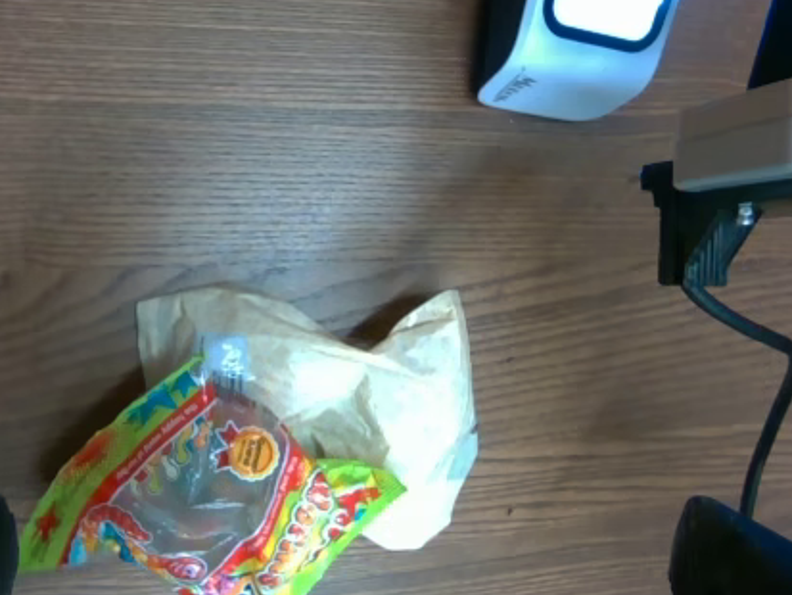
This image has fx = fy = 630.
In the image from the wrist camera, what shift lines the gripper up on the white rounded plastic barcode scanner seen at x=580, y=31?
5.1 inches to the right and 2.4 inches up.
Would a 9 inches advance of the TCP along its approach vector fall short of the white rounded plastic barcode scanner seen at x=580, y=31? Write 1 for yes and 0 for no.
1
